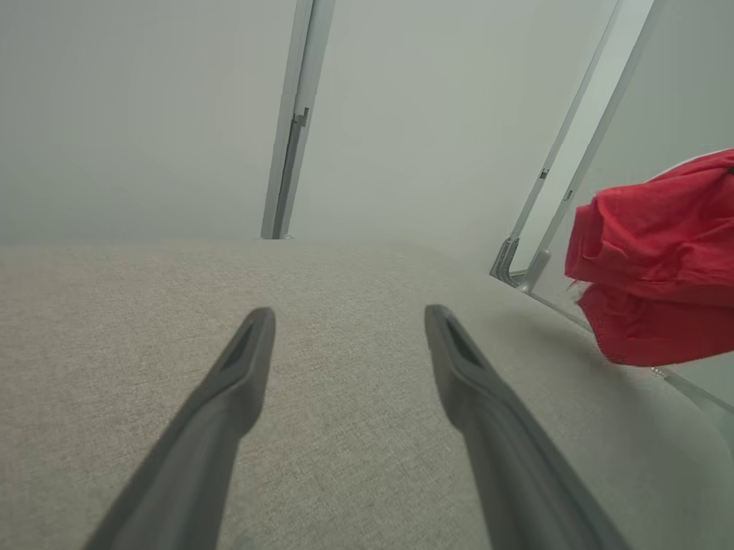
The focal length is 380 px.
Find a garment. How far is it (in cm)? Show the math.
Pixel: (675, 245)
Edges: (654, 178), (700, 358)
Apparent size = √((700 − 654)² + (358 − 178)²) = 186 px
Real size ≈ 15.6 cm
Depth = focal length × real size ÷ apparent size = 380 × 15.6 ÷ 186 = 31.9 cm
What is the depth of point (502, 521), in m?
0.06
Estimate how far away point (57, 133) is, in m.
0.50
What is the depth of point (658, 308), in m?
0.32
